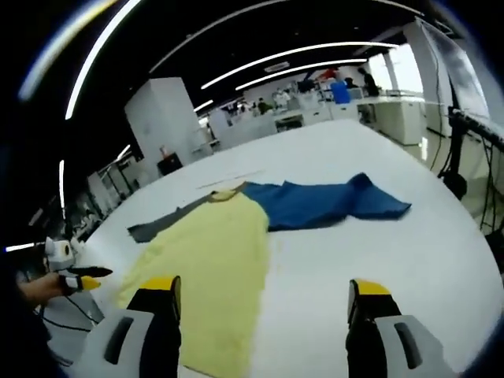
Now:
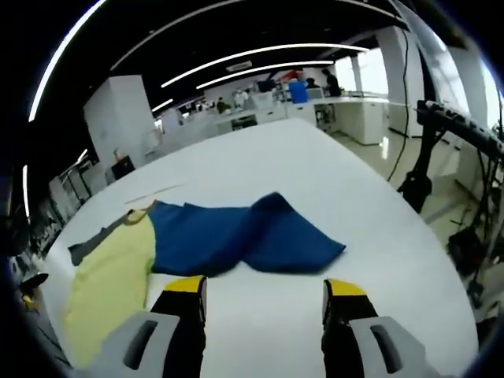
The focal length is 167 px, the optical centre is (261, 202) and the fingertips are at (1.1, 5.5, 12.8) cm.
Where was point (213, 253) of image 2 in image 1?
[327, 212]
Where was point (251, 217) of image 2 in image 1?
[349, 189]
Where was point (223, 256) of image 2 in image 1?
[334, 213]
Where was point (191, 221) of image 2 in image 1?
[294, 194]
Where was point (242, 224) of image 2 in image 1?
[344, 193]
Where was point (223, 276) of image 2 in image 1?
[337, 225]
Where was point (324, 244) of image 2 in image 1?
[398, 204]
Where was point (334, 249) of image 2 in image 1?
[404, 207]
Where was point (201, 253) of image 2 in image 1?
[315, 213]
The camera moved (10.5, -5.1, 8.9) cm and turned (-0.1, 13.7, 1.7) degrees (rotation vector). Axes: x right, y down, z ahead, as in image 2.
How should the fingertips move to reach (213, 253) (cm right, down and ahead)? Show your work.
Same point in image 1: (327, 212)
Lens distortion: too large to triangulate
Depth by eye ≈ 19.0 cm
Right of the camera ≈ -5.8 cm
Down from the camera ≈ 6.2 cm
From the fingertips = (right, down, depth) - fingertips = (-5.8, 6.2, 19.0) - (1.1, 5.5, 12.8) = (-6.9, 0.7, 6.2) cm
Between the fingers? no
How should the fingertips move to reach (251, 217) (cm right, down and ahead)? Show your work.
Same point in image 1: (349, 189)
Lens distortion: too large to triangulate
Depth by eye ≈ 21.6 cm
Right of the camera = (x - centre x) × depth / focal length = (251 - 261) × 21.6 / 167 = -1.3 cm
Down from the camera = (y - centre y) × depth / focal length = (217 - 202) × 21.6 / 167 = 1.9 cm
From the fingertips = (right, down, depth) - fingertips = (-1.3, 1.9, 21.6) - (1.1, 5.5, 12.8) = (-2.4, -3.6, 8.8) cm
Between the fingers? no
